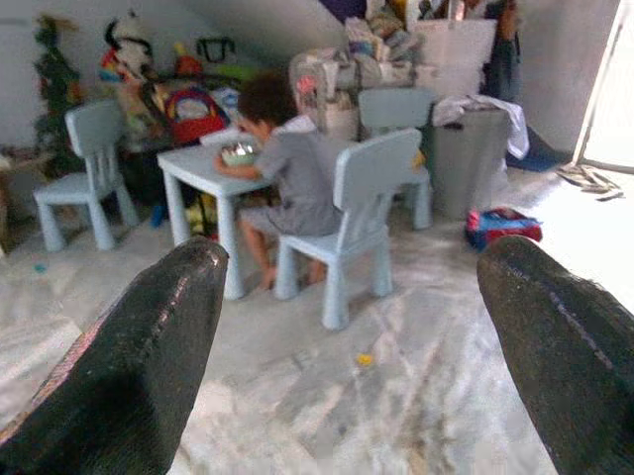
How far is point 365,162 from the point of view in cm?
104.1

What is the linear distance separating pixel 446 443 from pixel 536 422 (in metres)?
1.052

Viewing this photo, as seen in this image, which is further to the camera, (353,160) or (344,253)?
(344,253)

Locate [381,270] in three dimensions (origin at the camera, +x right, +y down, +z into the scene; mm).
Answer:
(227, 123, 1425)

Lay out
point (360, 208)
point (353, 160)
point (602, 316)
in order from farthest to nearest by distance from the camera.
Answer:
point (360, 208), point (353, 160), point (602, 316)

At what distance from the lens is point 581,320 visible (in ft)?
0.219

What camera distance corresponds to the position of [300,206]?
4.263 feet

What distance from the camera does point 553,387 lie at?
0.242ft

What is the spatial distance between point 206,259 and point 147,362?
0.102ft

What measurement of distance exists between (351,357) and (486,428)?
404 millimetres

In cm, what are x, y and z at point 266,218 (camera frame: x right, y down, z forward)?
(-16.9, -5.9, 131.4)

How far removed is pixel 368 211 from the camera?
3.948 feet

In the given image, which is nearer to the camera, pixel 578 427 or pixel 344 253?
pixel 578 427

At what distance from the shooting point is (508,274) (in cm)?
8.7

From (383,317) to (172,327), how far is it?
1.351m

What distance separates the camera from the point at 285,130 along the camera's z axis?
4.038 ft

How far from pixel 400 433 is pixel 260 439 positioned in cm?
35.2

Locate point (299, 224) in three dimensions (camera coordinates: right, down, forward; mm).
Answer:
(-61, -39, 1301)

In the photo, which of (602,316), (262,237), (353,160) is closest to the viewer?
(602,316)

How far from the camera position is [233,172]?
51.91 inches

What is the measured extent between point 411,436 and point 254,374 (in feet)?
1.508

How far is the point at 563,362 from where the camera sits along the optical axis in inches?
2.78
